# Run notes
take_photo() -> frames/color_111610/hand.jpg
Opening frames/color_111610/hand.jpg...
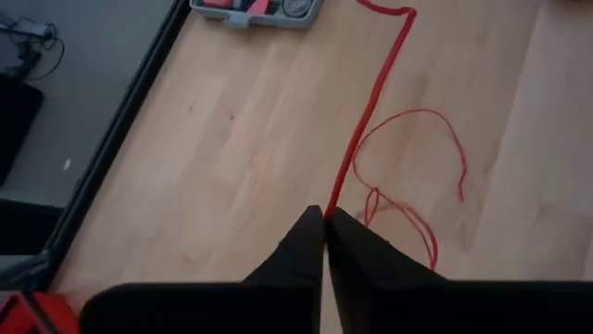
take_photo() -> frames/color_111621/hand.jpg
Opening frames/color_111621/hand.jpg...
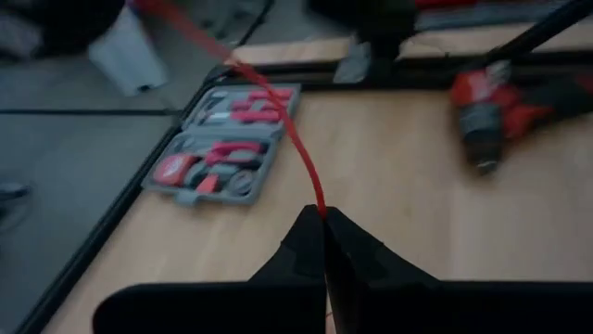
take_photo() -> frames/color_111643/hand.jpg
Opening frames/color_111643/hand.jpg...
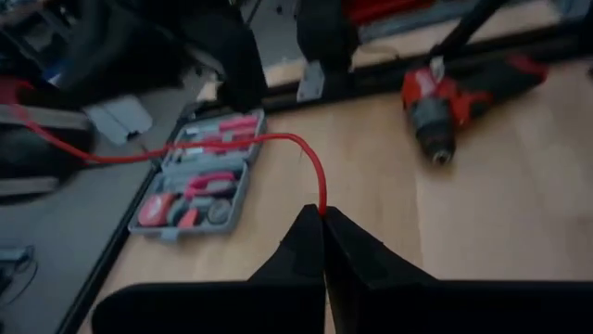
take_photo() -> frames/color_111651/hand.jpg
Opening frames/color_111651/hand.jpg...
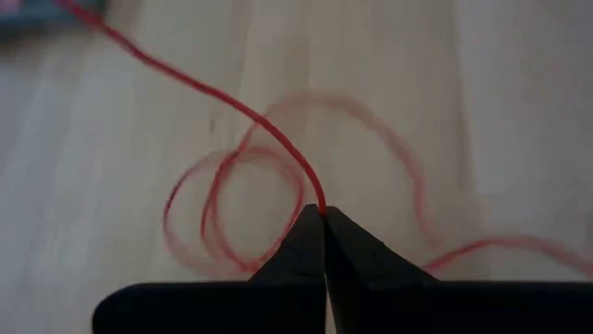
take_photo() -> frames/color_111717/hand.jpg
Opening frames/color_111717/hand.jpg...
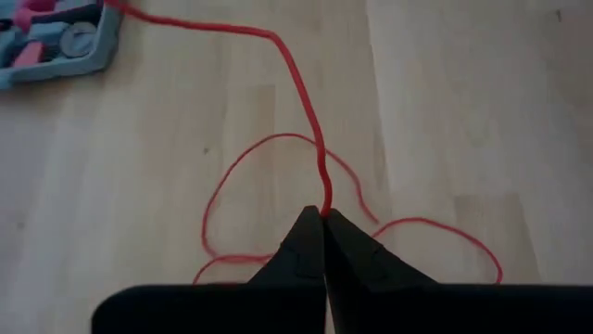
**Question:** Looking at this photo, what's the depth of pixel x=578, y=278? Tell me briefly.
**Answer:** 0.184 metres.

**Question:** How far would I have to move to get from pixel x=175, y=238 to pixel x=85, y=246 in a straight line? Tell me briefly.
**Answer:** That's roughly 0.078 metres.

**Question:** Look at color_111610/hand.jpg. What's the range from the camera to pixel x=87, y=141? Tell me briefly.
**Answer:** 1.565 metres.

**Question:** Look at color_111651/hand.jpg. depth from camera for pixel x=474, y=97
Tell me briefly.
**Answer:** It's 0.159 metres away.

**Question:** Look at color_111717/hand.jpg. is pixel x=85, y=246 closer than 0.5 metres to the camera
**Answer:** yes

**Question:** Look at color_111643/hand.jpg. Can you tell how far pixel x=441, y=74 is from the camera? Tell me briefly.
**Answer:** About 0.413 metres.

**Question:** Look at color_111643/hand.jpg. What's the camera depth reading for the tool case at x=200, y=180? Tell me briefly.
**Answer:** Looks like 0.509 metres.

